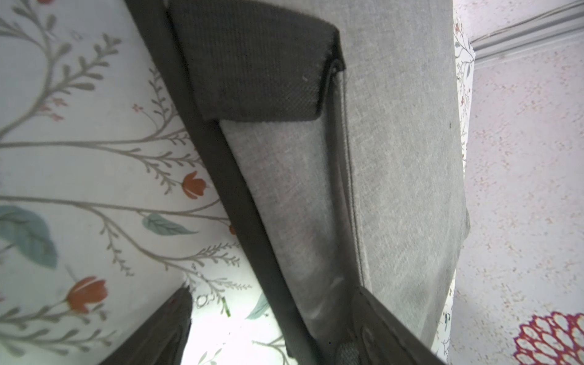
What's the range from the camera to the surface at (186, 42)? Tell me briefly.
I'd estimate 0.068 m.
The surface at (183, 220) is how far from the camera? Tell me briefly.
I'd say 0.088 m.
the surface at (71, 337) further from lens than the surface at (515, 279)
No.
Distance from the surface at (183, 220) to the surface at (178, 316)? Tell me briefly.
0.036 m
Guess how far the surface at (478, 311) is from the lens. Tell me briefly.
It's roughly 0.444 m from the lens.
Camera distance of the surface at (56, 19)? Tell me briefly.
Close to 0.062 m.
